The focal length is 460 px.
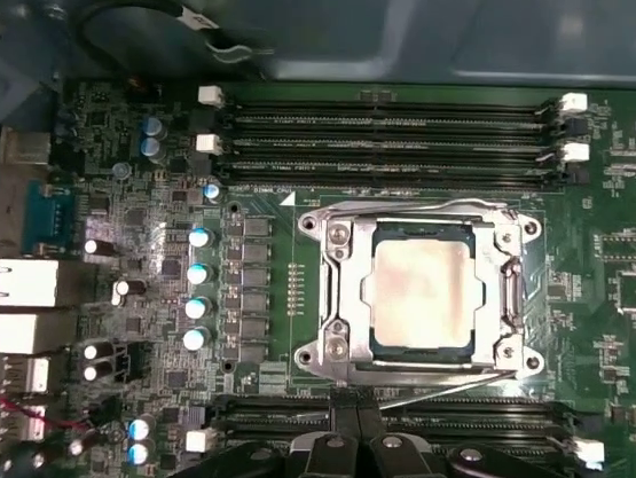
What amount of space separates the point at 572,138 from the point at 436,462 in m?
0.140

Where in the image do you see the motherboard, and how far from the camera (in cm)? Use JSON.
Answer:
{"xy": [134, 159], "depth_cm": 19.8}

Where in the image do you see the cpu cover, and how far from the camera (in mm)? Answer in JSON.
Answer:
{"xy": [415, 228], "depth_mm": 189}

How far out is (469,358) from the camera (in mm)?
182

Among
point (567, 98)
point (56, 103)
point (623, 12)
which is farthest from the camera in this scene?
point (56, 103)

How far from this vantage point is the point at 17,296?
6.45 inches

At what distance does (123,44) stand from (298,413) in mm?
159

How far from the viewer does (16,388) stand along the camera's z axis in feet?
0.573

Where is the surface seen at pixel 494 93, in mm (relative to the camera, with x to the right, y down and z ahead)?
(77, -63, 194)

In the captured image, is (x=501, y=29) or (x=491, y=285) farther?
(x=491, y=285)

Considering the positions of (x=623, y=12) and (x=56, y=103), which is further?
(x=56, y=103)

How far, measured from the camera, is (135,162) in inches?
7.78

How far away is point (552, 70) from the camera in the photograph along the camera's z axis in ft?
0.609

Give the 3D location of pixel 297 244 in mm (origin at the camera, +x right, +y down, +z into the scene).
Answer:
(-9, 2, 193)

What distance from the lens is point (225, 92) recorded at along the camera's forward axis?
0.186 meters

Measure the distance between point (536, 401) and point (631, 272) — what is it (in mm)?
68

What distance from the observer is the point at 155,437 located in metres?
0.187

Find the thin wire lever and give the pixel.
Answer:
(446, 390)

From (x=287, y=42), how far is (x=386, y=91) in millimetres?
48

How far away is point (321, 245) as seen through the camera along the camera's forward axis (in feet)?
0.616
